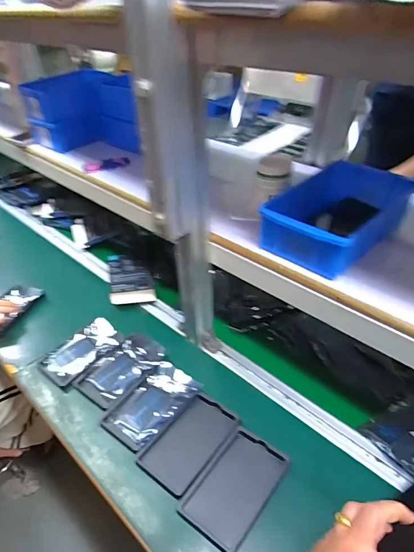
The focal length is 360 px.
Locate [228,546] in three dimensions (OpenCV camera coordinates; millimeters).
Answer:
(29, 345, 410)

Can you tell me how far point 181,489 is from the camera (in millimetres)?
464

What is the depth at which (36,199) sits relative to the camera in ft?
3.670

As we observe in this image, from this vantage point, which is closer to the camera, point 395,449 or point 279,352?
point 395,449

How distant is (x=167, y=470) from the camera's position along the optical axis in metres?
0.489

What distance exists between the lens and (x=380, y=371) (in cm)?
62.4

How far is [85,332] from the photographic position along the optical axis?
28.02 inches

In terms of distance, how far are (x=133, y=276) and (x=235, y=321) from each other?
0.271m

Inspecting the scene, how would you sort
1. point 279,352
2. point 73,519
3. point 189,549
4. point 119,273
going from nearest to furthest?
point 189,549, point 279,352, point 119,273, point 73,519

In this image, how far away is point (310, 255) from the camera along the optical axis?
490 millimetres

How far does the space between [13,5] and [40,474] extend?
123.7 cm

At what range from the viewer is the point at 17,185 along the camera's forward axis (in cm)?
115.2

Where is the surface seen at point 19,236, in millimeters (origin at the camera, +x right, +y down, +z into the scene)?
(-613, -122, 1155)

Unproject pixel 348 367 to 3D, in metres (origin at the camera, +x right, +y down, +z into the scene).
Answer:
(0.249, 0.168, 0.645)

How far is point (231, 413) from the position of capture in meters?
0.558

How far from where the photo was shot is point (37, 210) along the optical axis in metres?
1.080

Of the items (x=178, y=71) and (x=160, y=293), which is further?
(x=160, y=293)

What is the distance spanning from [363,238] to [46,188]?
95.0 centimetres

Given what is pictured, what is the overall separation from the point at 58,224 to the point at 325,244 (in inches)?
31.33

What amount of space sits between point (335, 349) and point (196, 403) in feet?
0.892

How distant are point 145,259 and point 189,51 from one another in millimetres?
534

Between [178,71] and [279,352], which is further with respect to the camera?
[279,352]

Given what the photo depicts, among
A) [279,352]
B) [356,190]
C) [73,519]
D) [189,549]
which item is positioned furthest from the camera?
[73,519]
